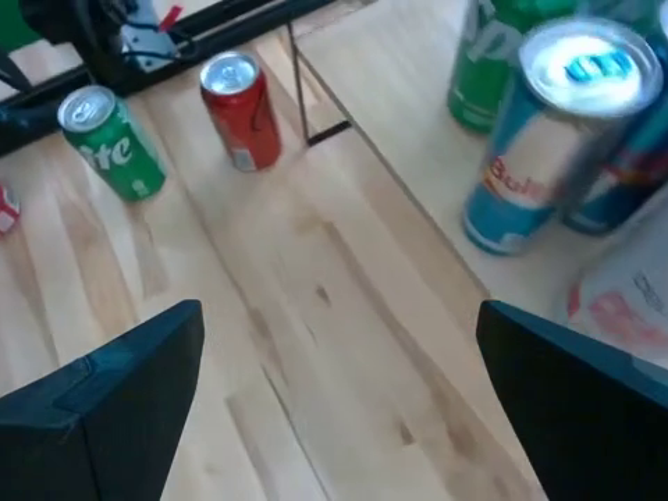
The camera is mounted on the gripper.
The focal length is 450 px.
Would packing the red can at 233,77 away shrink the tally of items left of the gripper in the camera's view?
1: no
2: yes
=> 2: yes
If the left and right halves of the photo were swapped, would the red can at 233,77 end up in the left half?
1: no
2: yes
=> 1: no
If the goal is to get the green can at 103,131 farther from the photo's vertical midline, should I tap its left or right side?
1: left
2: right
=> 2: right
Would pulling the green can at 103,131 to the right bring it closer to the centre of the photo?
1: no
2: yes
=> 2: yes
